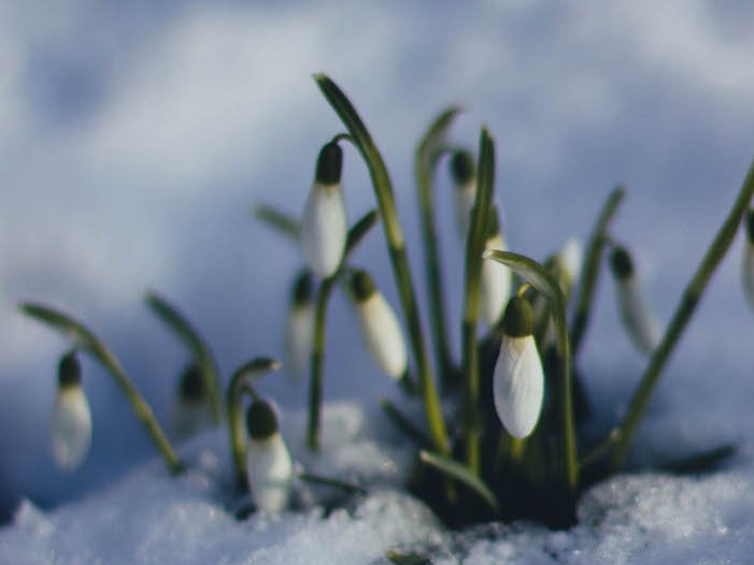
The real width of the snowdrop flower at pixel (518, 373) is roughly 0.8 centimetres.
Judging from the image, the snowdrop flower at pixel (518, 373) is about 2.6 centimetres long.
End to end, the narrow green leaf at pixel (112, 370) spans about 4.0 centimetres.
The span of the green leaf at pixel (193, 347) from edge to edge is 0.4 centimetres.
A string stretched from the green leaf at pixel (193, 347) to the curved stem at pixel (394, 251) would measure 6.1 centimetres.
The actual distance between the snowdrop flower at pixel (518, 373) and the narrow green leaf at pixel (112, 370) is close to 8.2 centimetres.
